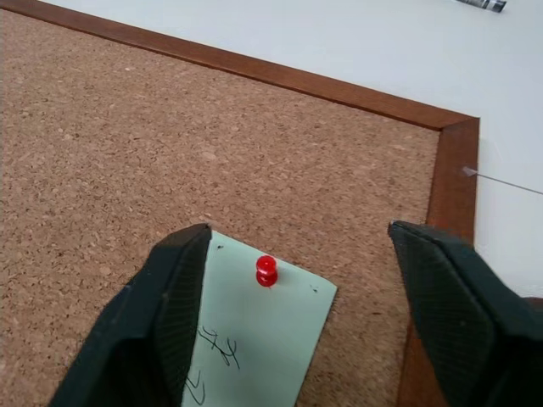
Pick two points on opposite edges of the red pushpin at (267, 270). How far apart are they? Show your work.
Actual size: about 1.1 cm
Opposite edges: (267, 254), (267, 287)
Size in the image = 287 - 254 = 33 px
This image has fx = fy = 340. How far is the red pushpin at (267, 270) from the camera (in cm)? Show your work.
Distance = focal length * actual size / size in the image = 340 * 1.1 / 33 = 11.3 cm
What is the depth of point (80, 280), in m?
0.111
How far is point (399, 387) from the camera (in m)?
0.096
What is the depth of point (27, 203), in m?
0.128
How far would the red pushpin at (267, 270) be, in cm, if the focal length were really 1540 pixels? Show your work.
Distance = focal length * actual size / size in the image = 1540 * 1.1 / 33 = 51.3 cm
